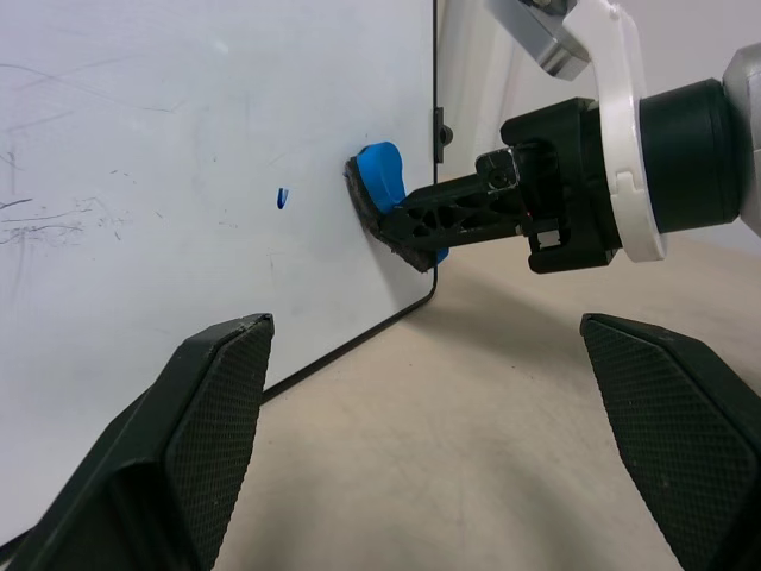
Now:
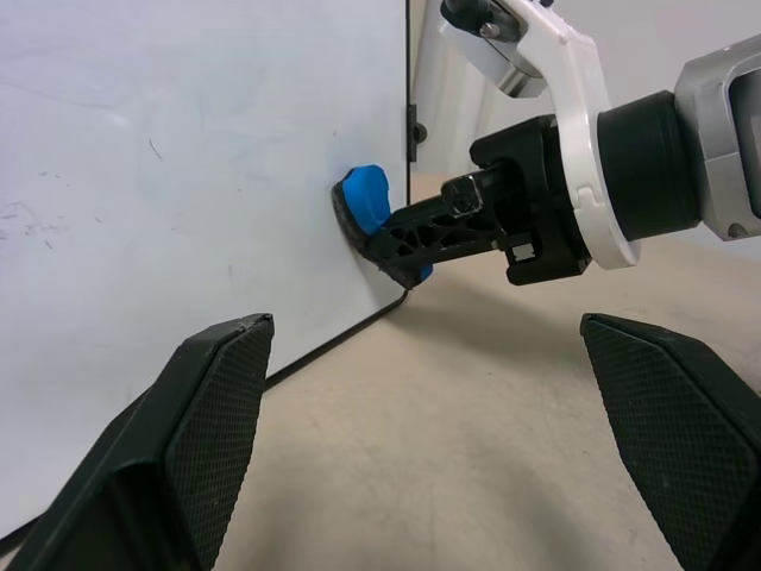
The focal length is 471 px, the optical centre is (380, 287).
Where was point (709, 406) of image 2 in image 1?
on the gripper
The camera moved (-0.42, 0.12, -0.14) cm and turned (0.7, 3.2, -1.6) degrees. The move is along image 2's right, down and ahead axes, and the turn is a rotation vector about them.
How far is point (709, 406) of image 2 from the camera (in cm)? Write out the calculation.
Match in image 1: it moves with the camera, so can't triangulate
Depth ~ 6.4 cm
